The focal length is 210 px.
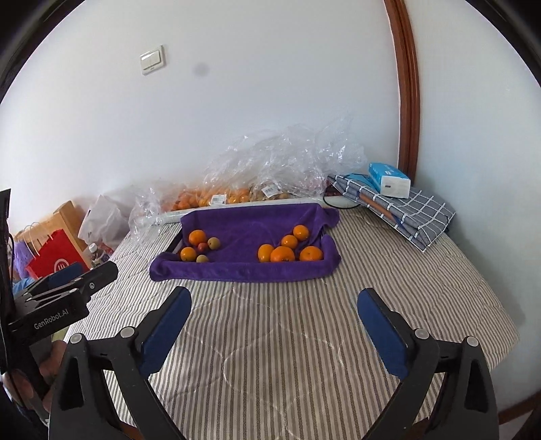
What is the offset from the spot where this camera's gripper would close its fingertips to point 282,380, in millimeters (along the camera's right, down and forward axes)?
(9, 148, 79)

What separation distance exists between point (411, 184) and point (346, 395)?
706 millimetres

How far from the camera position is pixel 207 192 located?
62.8 cm

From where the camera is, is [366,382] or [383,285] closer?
[366,382]

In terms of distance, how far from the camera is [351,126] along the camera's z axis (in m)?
0.573

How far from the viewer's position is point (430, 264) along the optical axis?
0.321 m

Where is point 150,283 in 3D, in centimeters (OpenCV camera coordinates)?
(-25.8, 11.2, 37.1)

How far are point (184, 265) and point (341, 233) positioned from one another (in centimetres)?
33.2

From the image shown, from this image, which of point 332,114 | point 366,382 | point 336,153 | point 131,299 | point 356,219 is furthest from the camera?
point 332,114

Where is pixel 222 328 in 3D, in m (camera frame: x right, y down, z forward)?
(-0.078, 0.146, 0.280)

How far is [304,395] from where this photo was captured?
0.188m

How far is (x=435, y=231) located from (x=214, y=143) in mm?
650

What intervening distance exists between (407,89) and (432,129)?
155 mm

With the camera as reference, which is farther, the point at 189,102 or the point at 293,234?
the point at 189,102

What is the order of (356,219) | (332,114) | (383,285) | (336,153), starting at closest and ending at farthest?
(383,285) < (336,153) < (356,219) < (332,114)

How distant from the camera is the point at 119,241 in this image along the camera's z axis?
2.053 feet

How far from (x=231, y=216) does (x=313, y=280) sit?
0.907 ft

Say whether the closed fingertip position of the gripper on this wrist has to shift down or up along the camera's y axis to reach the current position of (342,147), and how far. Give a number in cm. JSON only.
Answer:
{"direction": "up", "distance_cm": 22.2}

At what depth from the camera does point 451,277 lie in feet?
0.931

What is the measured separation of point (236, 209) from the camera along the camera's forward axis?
1.702 ft

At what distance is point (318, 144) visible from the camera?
474 mm

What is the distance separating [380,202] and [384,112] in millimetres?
372

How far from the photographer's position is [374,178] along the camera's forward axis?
539mm

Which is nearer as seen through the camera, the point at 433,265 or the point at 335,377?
the point at 335,377

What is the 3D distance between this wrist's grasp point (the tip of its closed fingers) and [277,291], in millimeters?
214

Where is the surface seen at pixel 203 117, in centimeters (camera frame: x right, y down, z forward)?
(-21.7, -34.5, 54.7)

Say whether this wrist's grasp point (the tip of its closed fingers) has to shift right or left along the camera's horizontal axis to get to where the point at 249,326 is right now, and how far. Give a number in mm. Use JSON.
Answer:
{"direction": "left", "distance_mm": 38}
